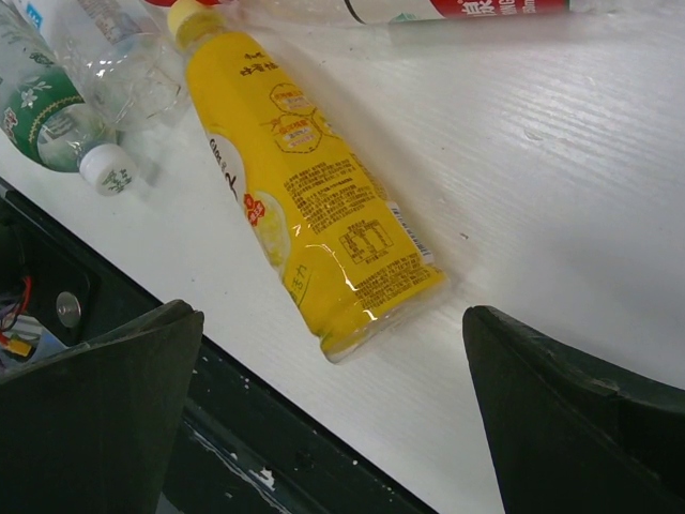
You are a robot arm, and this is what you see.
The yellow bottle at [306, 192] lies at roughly 20 centimeters from the camera.
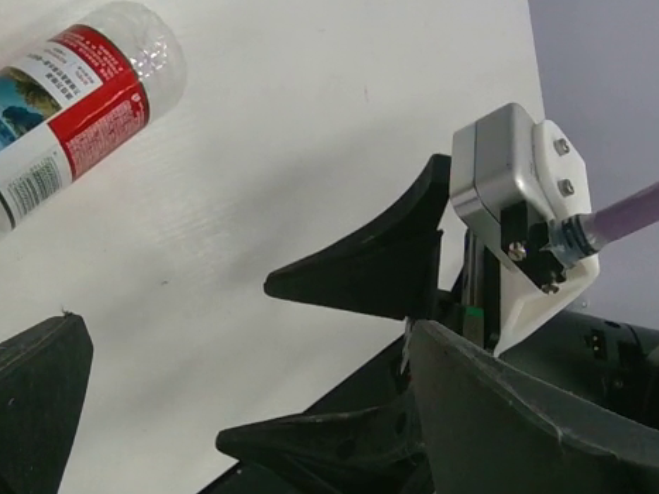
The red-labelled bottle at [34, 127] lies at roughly 26 centimeters from the camera.
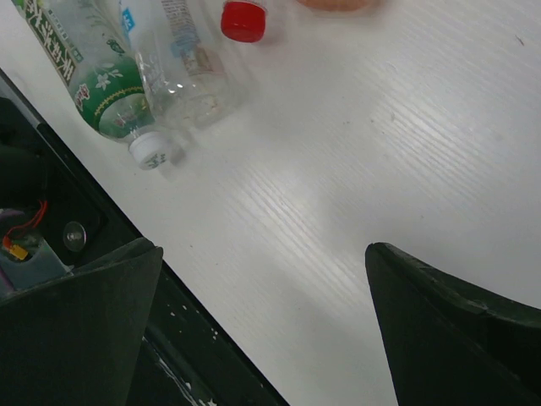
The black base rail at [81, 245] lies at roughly 36 centimeters from the camera.
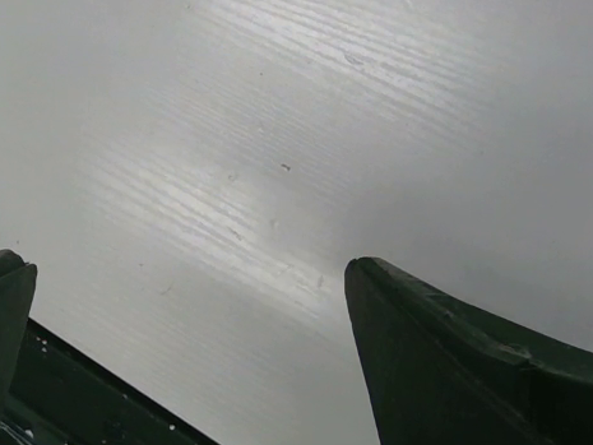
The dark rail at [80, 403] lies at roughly 30 centimeters from the camera.
